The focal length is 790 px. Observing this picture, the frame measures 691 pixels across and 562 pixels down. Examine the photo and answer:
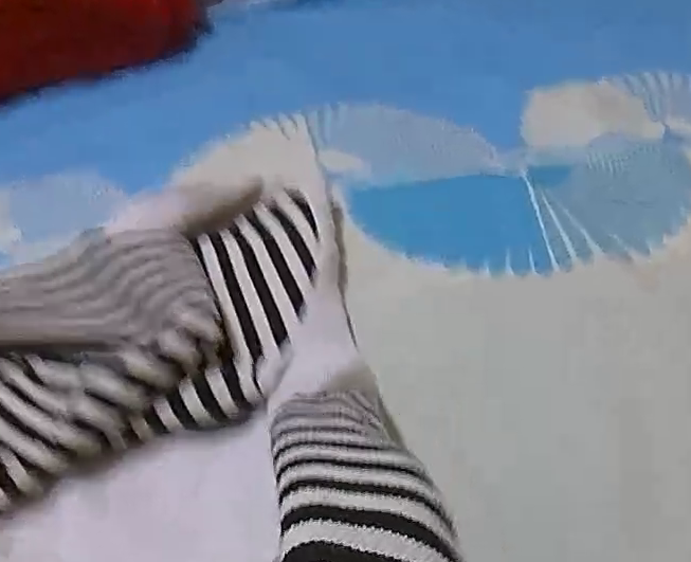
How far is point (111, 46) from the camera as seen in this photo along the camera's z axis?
966 millimetres

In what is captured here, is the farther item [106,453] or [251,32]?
[251,32]

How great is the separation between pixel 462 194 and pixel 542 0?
1.768 feet

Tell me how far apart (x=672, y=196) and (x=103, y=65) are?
2.419 feet

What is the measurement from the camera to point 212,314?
1.393 feet

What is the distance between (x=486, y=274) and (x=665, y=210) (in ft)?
0.497

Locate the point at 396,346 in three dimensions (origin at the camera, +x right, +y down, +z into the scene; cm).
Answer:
(2.8, 3.6, 44.2)

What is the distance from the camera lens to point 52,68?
38.23 inches

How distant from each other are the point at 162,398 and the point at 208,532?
0.278 ft

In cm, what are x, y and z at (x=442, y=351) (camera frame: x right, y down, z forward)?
(5.3, 3.8, 43.1)

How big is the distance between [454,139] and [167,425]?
370 millimetres

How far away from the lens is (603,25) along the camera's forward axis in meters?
0.877

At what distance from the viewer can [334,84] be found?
31.90 inches

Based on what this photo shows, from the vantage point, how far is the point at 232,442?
391 millimetres

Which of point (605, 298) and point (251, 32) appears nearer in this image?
point (605, 298)

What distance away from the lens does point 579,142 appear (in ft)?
2.054

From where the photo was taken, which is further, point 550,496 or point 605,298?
point 605,298

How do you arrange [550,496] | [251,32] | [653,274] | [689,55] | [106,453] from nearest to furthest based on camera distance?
1. [550,496]
2. [106,453]
3. [653,274]
4. [689,55]
5. [251,32]

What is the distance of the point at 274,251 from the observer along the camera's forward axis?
0.504m

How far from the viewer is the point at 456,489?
1.145 ft

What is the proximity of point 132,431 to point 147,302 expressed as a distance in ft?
0.264

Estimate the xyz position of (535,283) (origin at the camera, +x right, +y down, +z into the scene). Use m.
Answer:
(0.115, -0.001, 0.473)

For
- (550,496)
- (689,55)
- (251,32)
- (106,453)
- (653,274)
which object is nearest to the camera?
(550,496)
